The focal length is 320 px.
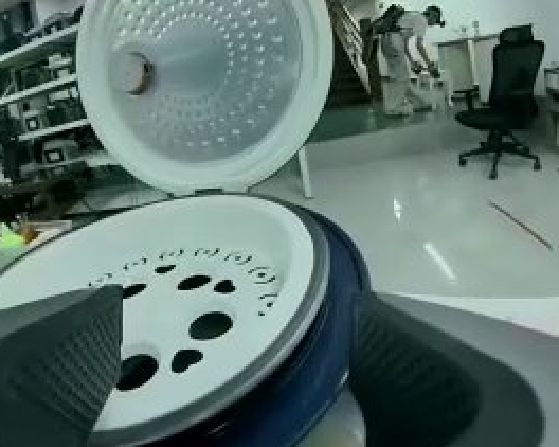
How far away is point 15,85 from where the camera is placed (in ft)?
8.555

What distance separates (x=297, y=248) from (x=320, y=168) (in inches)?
119.71

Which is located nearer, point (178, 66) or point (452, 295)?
point (178, 66)

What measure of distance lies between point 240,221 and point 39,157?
3.598 m

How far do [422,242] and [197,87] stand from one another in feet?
5.886

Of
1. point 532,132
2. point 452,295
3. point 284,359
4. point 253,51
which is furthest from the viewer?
point 532,132

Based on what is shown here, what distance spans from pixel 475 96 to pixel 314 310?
3.351 meters

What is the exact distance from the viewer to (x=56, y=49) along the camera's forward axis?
2.475 metres

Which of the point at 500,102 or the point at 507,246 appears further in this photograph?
the point at 500,102

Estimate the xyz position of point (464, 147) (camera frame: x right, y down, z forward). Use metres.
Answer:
(1.791, -0.646, 2.854)

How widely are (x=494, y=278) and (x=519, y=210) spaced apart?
682 millimetres

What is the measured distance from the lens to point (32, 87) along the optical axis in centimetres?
247.9

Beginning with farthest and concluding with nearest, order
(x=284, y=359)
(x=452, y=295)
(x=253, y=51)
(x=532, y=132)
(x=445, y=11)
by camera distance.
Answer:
(x=445, y=11)
(x=532, y=132)
(x=452, y=295)
(x=253, y=51)
(x=284, y=359)

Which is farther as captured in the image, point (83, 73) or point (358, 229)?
point (358, 229)

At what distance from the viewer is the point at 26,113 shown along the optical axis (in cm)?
266.2

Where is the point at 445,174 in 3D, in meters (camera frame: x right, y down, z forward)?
(1.344, -0.339, 2.473)

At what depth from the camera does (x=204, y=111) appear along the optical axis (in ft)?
0.927

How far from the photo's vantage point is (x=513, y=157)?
2.403m

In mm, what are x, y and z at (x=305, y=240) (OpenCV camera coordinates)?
(17, 11, 207)

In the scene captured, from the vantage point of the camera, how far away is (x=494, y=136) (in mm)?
2372

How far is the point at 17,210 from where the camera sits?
7.974 feet

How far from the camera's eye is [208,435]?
0.116m

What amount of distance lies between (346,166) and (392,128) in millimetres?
629
